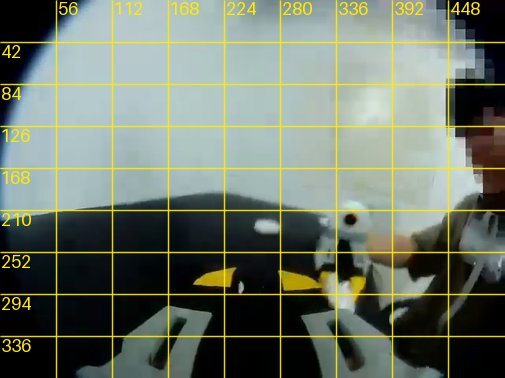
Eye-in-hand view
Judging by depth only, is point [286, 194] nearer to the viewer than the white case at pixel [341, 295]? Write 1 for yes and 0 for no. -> 0
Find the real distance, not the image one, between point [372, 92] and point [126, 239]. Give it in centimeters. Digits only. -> 105.9
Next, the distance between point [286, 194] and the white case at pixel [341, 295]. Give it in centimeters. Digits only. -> 67.8
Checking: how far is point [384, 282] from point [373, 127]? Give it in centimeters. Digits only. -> 78.9
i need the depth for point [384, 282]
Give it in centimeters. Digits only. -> 60.3
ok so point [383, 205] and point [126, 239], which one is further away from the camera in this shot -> point [383, 205]
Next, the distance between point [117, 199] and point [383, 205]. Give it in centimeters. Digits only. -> 104.1
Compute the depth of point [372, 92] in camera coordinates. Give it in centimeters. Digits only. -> 56.6
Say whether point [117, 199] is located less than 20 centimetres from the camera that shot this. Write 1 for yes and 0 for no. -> 0
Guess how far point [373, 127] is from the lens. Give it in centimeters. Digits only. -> 59.3
